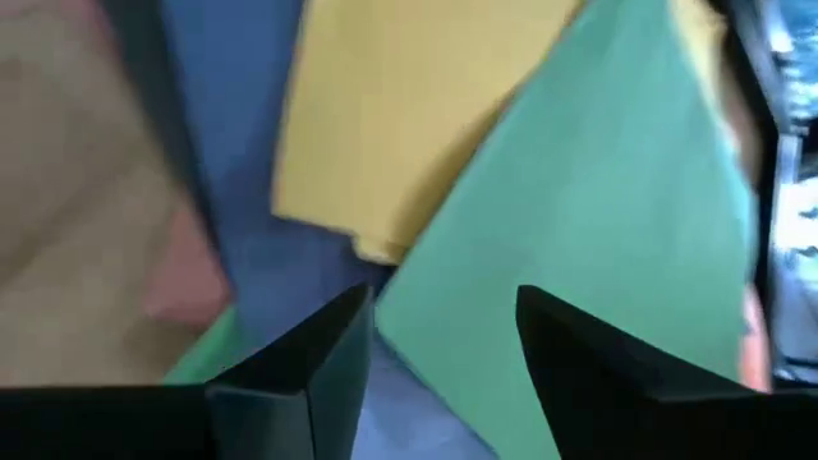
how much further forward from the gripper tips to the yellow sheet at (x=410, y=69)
6.9 centimeters
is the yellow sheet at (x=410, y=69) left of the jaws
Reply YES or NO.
YES
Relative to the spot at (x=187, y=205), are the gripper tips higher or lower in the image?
lower
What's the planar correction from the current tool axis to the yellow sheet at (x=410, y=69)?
left 1.0 centimeters, then up 5.8 centimeters
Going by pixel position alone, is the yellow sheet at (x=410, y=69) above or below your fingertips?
above
